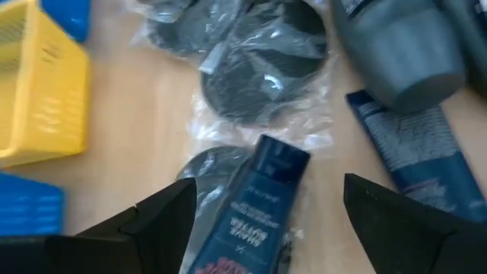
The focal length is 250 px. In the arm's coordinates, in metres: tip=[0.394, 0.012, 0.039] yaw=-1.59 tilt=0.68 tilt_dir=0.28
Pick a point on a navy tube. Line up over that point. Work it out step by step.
Navy tube: pixel (255, 205)
Going straight down, the gripper lands at: (275, 189)
Error right in the picture: about -0.012 m
Error up in the picture: about -0.008 m
Picture right, in the arm's axes = (cos(yaw), sin(yaw)) = (cos(-1.59), sin(-1.59)) = (-0.019, -1.000)
Picture up, in the arm's axes = (-sin(yaw), cos(yaw)) = (1.000, -0.019)
Move = error right * picture right + error up * picture up = -0.012 * (-0.019, -1.000) + (-0.008) * (1.000, -0.019) = (-0.008, 0.012) m
Target = tip + move = (0.394, 0.012) + (-0.008, 0.012) = (0.386, 0.024) m
Length of the move = sqrt((-0.008)^2 + 0.012^2) = 0.014 m
Lined up before the move (within 0.02 m)? 0.014 < 0.02, so yes
